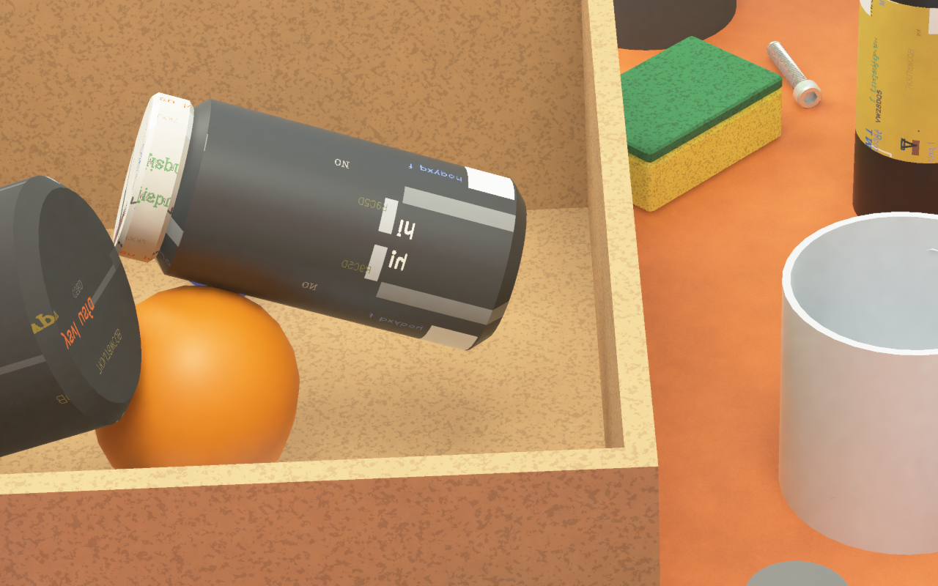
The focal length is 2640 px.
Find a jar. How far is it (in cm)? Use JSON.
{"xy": [321, 221], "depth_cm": 93.0}
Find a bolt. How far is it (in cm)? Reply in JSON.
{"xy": [795, 77], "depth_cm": 124.7}
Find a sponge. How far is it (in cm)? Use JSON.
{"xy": [694, 117], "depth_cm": 117.7}
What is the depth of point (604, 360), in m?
0.974
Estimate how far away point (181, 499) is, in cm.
76.8
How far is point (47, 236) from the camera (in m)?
0.869
